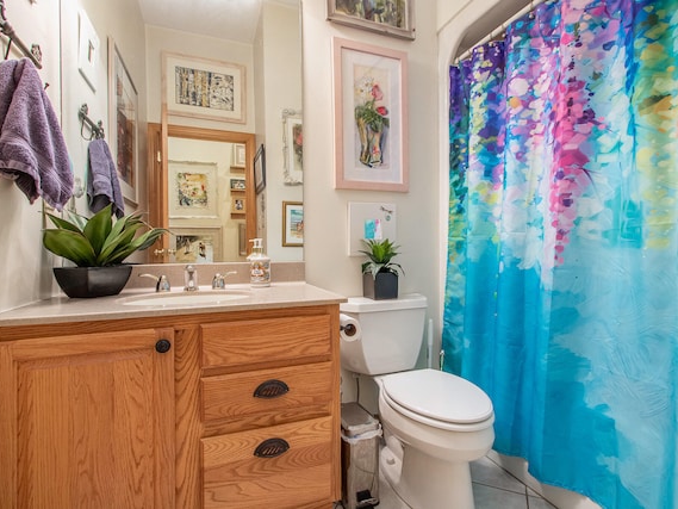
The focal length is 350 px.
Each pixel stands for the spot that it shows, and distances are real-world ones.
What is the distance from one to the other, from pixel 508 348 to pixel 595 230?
56cm

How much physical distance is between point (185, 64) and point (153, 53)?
13 cm

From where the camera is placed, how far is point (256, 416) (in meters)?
1.04

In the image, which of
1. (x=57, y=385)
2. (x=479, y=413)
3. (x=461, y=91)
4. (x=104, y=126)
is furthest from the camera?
(x=461, y=91)

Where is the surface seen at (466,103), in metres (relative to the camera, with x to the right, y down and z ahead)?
(0.63, -0.74, 1.67)

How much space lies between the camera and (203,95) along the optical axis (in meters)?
1.50

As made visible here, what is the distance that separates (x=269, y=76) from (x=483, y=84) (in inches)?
37.6

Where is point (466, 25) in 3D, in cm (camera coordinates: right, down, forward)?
(62, -110, 164)

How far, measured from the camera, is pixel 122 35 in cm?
142

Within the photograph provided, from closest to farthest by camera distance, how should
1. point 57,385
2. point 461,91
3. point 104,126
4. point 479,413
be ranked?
point 57,385 < point 479,413 < point 104,126 < point 461,91

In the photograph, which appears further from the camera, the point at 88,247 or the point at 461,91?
the point at 461,91

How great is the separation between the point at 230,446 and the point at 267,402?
0.15 m

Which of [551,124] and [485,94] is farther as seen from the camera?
[485,94]

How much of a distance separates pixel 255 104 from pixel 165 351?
1.12m

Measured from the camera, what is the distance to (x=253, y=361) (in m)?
1.04

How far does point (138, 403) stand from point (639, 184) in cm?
153

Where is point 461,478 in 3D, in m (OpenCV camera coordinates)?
(0.42, 0.76, 1.16)

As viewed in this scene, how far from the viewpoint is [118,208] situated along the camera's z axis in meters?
1.41

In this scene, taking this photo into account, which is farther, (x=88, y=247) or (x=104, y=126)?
(x=104, y=126)

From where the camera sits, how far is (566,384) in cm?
116

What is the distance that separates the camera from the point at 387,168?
5.71 feet

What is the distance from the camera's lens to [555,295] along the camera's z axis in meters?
1.16

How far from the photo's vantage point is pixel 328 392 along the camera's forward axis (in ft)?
3.67
